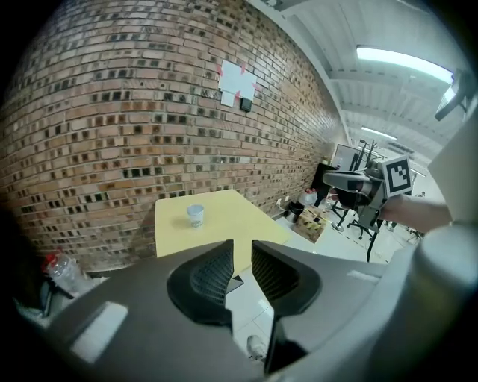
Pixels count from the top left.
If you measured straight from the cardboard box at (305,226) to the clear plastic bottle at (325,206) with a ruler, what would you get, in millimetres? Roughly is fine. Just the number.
983

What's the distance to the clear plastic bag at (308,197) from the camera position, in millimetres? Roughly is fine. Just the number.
1933

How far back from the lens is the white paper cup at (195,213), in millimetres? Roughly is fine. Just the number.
513

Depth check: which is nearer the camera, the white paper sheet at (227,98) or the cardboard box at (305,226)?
white paper sheet

